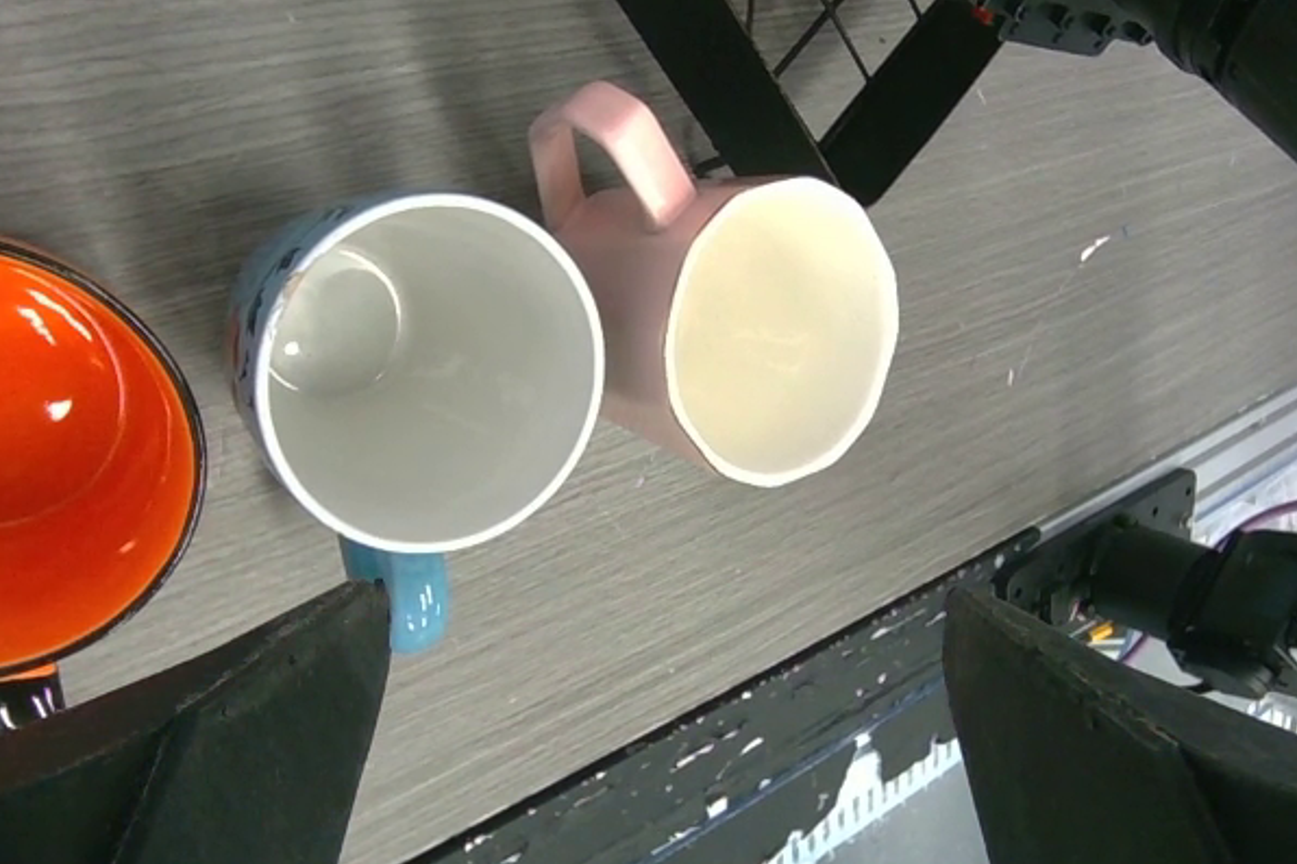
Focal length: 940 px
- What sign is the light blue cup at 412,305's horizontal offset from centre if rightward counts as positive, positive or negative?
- negative
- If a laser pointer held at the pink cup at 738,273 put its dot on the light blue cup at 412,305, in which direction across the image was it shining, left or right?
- left
